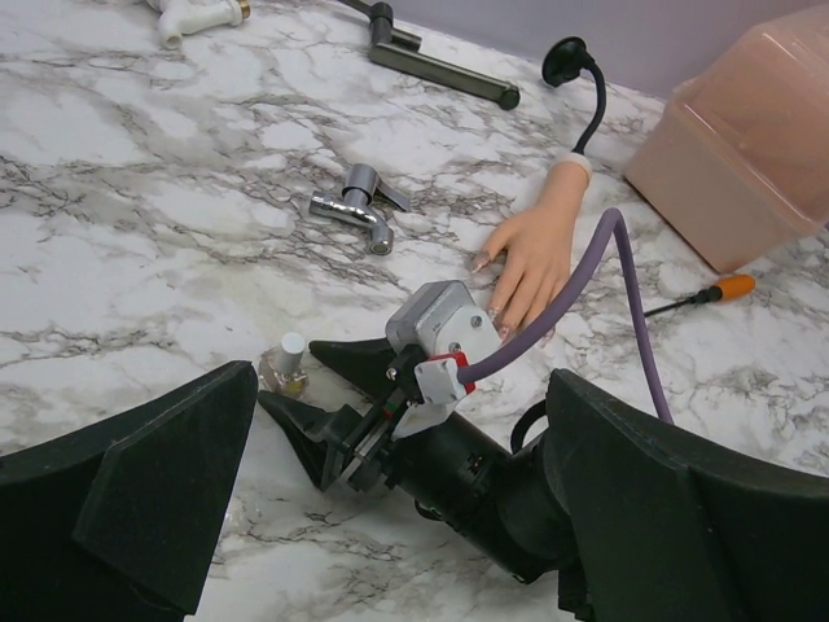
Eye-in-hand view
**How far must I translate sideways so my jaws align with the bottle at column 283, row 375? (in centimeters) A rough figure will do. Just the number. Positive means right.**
-8

